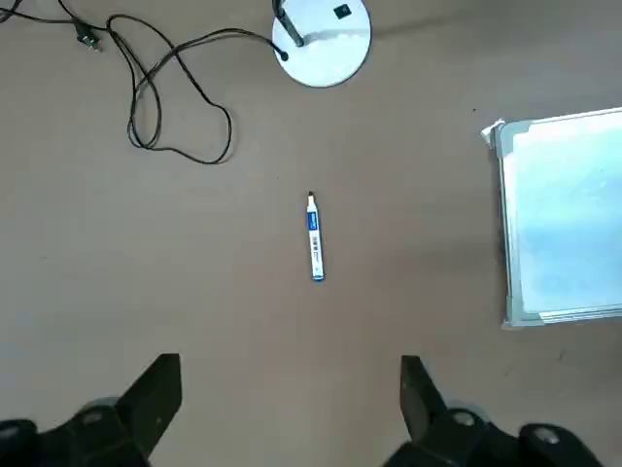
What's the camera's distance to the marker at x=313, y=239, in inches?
Approx. 22.5 inches.
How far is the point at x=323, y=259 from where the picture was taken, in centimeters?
Approx. 58.2 centimeters.
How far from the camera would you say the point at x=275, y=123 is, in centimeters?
Approx. 56.2 centimeters.
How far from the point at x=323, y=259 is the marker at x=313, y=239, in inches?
Approx. 1.4 inches.
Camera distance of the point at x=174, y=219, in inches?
Approx. 23.5 inches.
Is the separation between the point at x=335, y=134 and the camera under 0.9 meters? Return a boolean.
True
